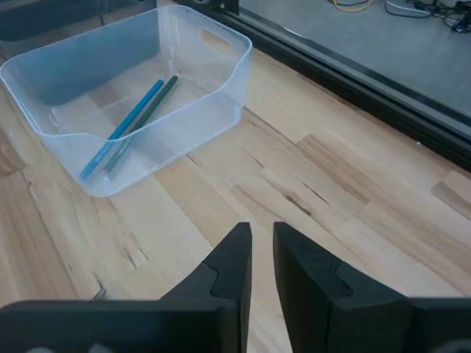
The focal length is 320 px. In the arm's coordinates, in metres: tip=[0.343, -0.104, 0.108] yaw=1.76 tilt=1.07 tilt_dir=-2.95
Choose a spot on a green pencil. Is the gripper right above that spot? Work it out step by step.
Green pencil: at (117, 156)
Spot straight below the gripper: (249, 335)
Error right in the image ≈ -0.103 m
Error up in the image ≈ 0.123 m
Image right, in the arm's axes = (cos(yaw), sin(yaw)) = (cos(1.76), sin(1.76)) = (-0.188, 0.982)
Image up, in the arm's axes = (-sin(yaw), cos(yaw)) = (-0.982, -0.188)
Move = error right × image right + error up × image up = -0.103 × (-0.188, 0.982) + 0.123 × (-0.982, -0.188) = (-0.101, -0.124) m
Goal = tip + move = (0.343, -0.104) + (-0.101, -0.124) = (0.242, -0.228) m
Length of the move = √((-0.101)² + (-0.124)²) = 0.160 m
Lined up (within 0.02 m)? 0.160 ≥ 0.02, so no
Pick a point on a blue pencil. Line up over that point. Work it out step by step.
Blue pencil: at (132, 114)
Spot straight below the gripper: (249, 335)
Error right in the image ≈ -0.117 m
Error up in the image ≈ 0.218 m
Image right, in the arm's axes = (cos(yaw), sin(yaw)) = (cos(1.76), sin(1.76)) = (-0.188, 0.982)
Image up, in the arm's axes = (-sin(yaw), cos(yaw)) = (-0.982, -0.188)
Move = error right × image right + error up × image up = -0.117 × (-0.188, 0.982) + 0.218 × (-0.982, -0.188) = (-0.192, -0.156) m
Goal = tip + move = (0.343, -0.104) + (-0.192, -0.156) = (0.151, -0.260) m
Length of the move = √((-0.192)² + (-0.156)²) = 0.247 m
Lined up already (within 0.02 m)? 0.247 ≥ 0.02, so no
